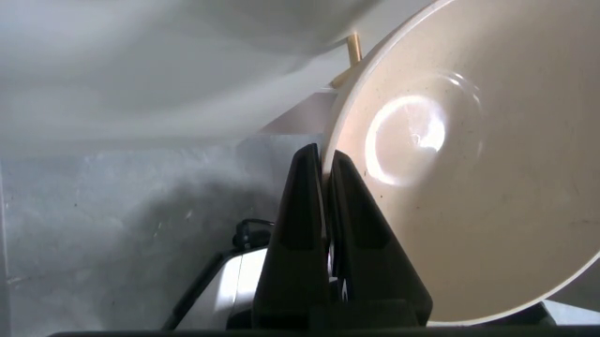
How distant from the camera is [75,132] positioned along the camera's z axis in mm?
384

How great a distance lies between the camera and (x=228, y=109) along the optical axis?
1.316ft

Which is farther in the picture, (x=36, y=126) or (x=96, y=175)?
(x=96, y=175)

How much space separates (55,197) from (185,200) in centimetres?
24.9

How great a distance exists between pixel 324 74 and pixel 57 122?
29.5 cm

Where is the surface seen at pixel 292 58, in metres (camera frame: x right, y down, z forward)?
(-0.005, -0.099, 0.264)

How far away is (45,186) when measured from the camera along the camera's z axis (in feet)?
2.001

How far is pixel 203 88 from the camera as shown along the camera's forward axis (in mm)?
304

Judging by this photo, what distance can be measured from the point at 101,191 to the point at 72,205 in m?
0.058

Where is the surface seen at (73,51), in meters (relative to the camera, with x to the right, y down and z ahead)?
(-0.143, -0.078, 0.195)

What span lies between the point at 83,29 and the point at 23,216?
1.999 feet

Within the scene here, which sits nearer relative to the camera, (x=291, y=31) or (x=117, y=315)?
(x=291, y=31)

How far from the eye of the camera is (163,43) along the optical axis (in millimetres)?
203

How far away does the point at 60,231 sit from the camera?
24.24 inches

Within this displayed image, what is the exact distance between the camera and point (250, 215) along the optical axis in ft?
2.605

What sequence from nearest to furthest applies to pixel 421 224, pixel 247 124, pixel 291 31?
pixel 421 224 < pixel 291 31 < pixel 247 124

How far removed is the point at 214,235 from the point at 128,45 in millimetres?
607

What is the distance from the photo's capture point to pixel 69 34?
0.176 meters

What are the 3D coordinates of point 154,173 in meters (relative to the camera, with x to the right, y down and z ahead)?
(-0.327, 0.001, 0.699)

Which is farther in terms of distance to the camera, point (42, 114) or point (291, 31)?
point (42, 114)

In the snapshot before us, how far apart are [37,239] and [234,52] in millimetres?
628

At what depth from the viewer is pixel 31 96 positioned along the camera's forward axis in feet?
0.833

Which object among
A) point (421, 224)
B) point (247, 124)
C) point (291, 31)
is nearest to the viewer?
point (421, 224)
